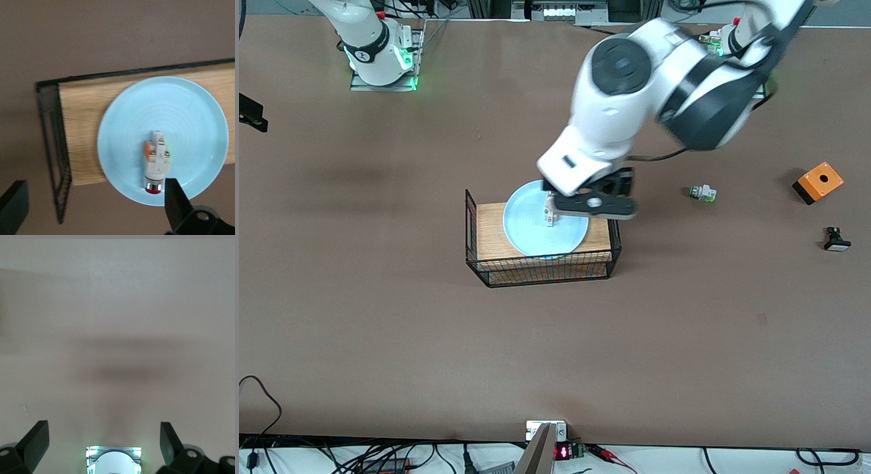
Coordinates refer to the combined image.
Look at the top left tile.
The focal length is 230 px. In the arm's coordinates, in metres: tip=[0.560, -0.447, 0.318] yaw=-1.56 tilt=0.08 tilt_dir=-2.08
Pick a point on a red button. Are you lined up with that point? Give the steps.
Red button: at (155, 164)
Spot straight below the gripper: (97, 126)
Gap right in the picture: about 0.082 m
Gap up in the picture: about -0.058 m
Picture right, in the arm's axes = (cos(yaw), sin(yaw)) = (cos(-1.56), sin(-1.56)) = (0.011, -1.000)
Picture up, in the arm's axes = (-sin(yaw), cos(yaw)) = (1.000, 0.011)
Move = gap right * picture right + gap up * picture up = 0.082 * (0.011, -1.000) + (-0.058) * (1.000, 0.011) = (-0.057, -0.083) m
Goal = tip + move = (0.560, -0.447) + (-0.057, -0.083) = (0.503, -0.530) m
Distance to move = sqrt((-0.057)^2 + (-0.083)^2) = 0.101 m
Lined up (within 0.02 m)? 0.101 >= 0.02, so no
